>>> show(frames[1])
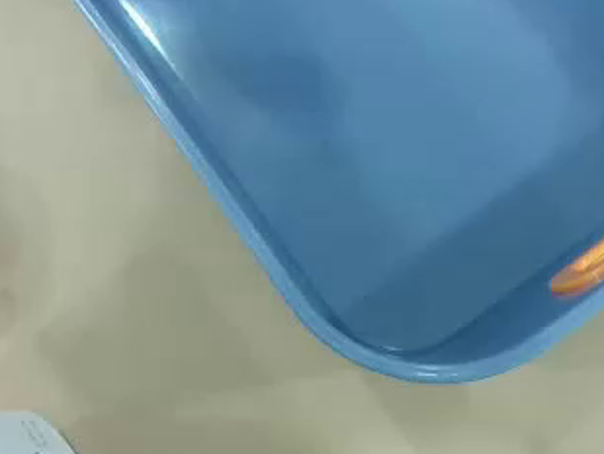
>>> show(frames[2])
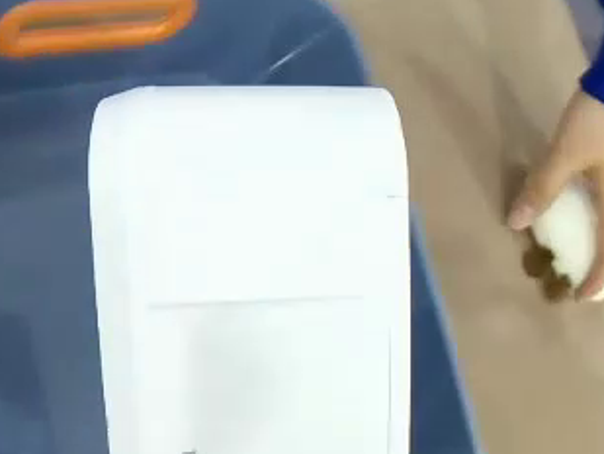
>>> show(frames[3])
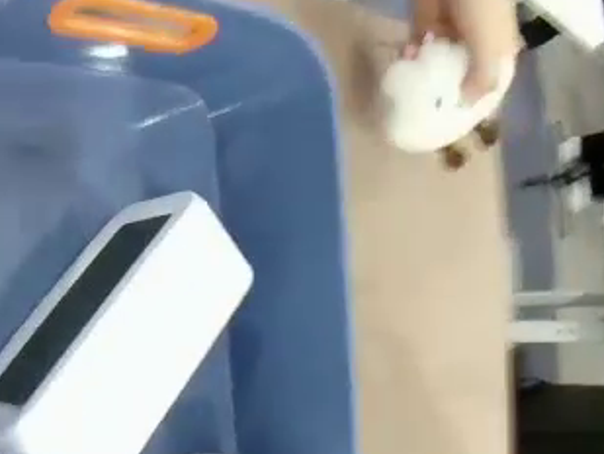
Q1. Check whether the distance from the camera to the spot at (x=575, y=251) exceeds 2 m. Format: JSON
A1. {"value": true}

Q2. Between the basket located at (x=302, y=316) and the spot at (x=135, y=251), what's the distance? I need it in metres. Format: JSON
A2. {"value_m": 0.11}

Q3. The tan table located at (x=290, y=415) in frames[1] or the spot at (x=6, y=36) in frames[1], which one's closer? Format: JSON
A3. {"value": "tan table located at (x=290, y=415) in frames[1]"}

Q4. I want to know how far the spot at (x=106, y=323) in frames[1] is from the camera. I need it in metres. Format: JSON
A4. {"value_m": 0.25}

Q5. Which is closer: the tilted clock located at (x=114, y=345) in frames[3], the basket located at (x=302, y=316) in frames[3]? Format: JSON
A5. {"value": "tilted clock"}

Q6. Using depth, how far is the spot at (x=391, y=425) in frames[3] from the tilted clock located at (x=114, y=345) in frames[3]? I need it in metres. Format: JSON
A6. {"value_m": 0.33}

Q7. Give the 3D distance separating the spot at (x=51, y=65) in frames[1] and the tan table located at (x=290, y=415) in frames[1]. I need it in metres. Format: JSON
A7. {"value_m": 0.17}

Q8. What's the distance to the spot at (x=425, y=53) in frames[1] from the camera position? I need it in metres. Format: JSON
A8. {"value_m": 0.26}

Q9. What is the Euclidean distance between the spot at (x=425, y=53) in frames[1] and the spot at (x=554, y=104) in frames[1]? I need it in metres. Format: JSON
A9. {"value_m": 0.05}

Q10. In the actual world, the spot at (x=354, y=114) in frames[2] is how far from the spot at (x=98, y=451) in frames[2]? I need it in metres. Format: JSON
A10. {"value_m": 0.23}

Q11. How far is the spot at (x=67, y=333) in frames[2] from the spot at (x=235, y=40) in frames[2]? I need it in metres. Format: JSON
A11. {"value_m": 0.15}

